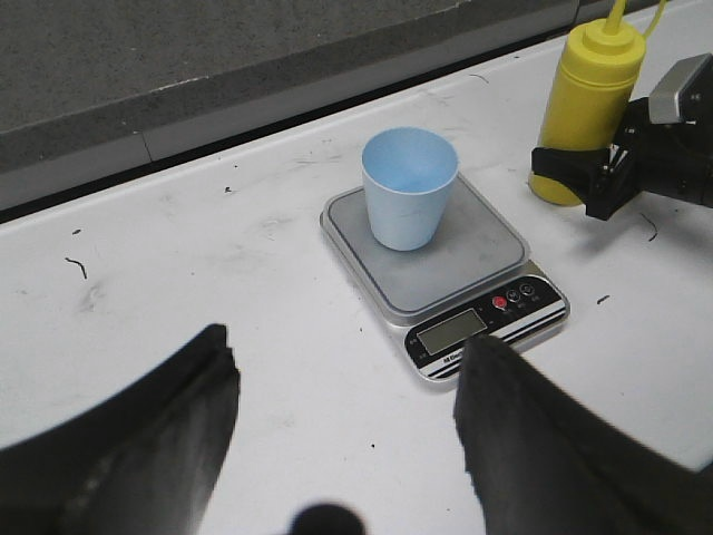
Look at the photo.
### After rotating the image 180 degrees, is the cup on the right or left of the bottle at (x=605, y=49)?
right

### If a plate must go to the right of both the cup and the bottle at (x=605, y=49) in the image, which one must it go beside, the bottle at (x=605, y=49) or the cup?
the bottle

